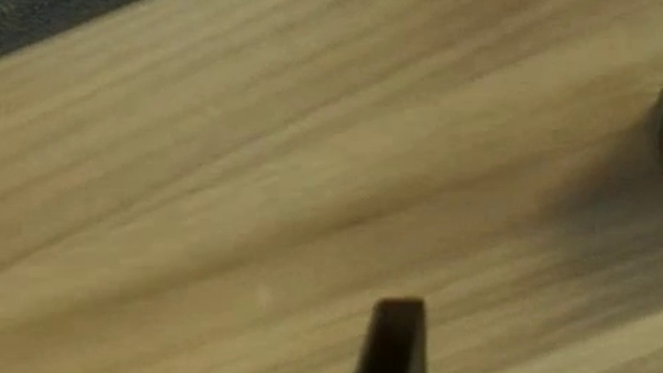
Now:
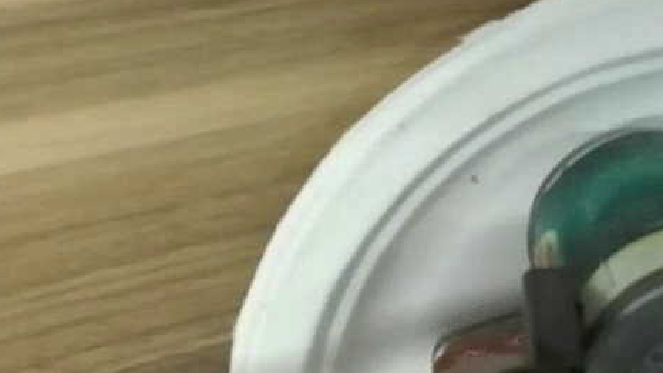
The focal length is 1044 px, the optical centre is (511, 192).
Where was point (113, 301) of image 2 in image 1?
out of view
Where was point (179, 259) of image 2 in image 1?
out of view
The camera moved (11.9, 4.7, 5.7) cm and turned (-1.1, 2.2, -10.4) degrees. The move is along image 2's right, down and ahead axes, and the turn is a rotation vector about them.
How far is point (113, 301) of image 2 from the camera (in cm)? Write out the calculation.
Match in image 1: out of view, so can't triangulate
Depth: about 23.0 cm
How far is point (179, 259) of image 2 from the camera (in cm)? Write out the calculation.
Match in image 1: out of view, so can't triangulate
Depth: about 22.8 cm
